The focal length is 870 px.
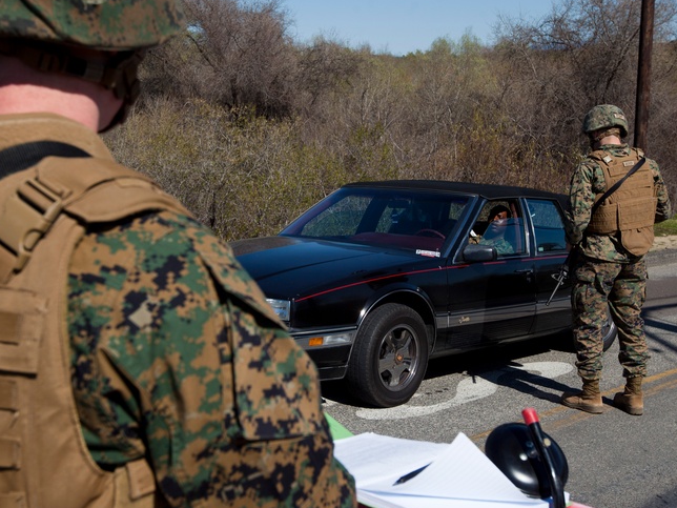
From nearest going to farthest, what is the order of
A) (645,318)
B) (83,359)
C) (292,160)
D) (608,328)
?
(83,359) < (608,328) < (645,318) < (292,160)

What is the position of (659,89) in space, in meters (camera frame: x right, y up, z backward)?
(8.43, 4.31, -22.91)

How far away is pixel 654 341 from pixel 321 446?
26.5 feet

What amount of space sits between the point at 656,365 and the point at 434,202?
99.3 inches

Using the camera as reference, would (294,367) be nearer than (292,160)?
Yes

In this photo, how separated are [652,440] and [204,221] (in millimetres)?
6697

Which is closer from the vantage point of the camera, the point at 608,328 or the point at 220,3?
the point at 608,328

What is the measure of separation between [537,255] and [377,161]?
6.26 metres

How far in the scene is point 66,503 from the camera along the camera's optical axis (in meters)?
1.18

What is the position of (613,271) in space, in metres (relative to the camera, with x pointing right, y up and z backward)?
(1.94, -0.13, -6.15)

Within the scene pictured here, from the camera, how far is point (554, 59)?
23149 mm

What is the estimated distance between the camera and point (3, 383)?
115 cm

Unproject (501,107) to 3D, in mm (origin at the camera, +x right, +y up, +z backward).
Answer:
(4240, 3791, -22596)

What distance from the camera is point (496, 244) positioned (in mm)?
7291

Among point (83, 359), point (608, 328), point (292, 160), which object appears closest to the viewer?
point (83, 359)

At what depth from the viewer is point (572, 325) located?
23.2ft

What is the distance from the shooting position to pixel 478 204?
7171mm

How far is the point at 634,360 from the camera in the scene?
621 cm

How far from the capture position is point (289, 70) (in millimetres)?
25814

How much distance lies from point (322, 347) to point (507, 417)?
1.42 metres

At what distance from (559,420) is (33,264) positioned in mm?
5516

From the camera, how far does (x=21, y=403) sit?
45.1 inches

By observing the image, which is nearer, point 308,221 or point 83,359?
point 83,359
